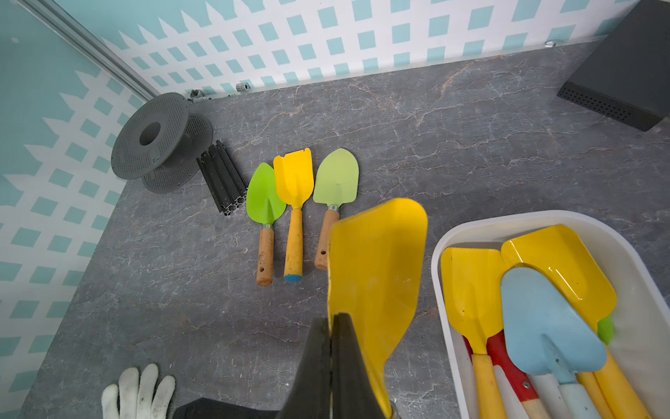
The physical width of the black bar seen at [221, 177] comes out to 68 mm.
As the crow flies, the pale green shovel seen at [337, 177] to the storage box seen at [446, 236] is 193 mm.
Comparing the table seen at [471, 145] with the bright green shovel seen at [265, 196], the object at greater depth is the bright green shovel.
The black bar seen at [221, 177] lies at a distance from the table seen at [471, 145] of about 428 mm.
The estimated distance from the bright green shovel seen at [265, 196] to the grey spool seen at [152, 136] is 308 mm.
